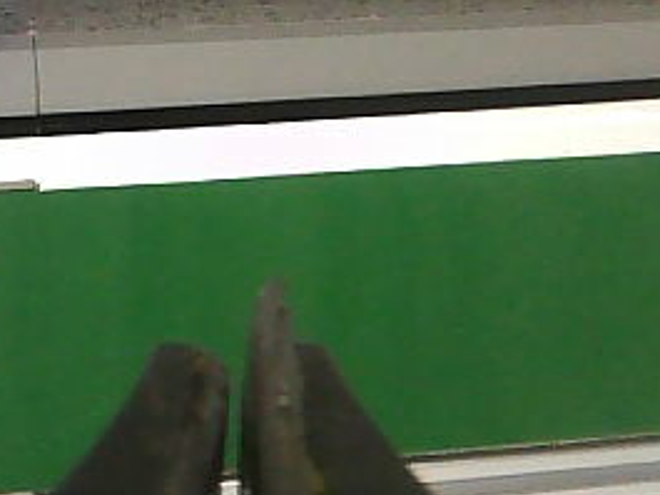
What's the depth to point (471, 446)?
33.4cm

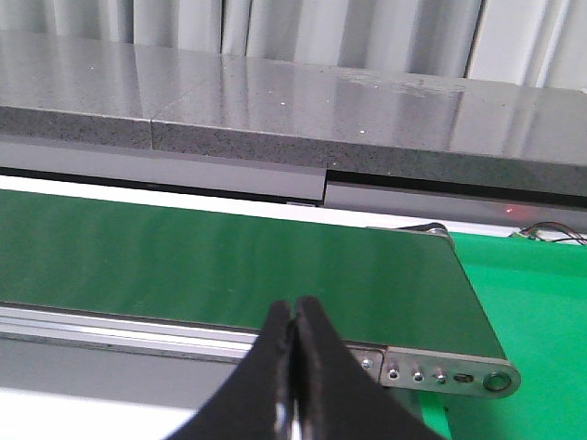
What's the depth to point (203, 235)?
37.8cm

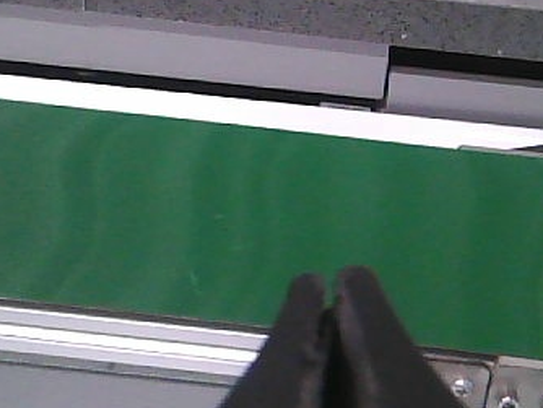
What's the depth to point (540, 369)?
27.6cm

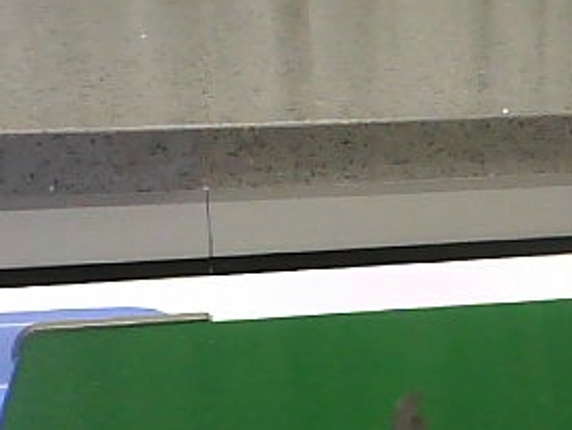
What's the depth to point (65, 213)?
59.8cm

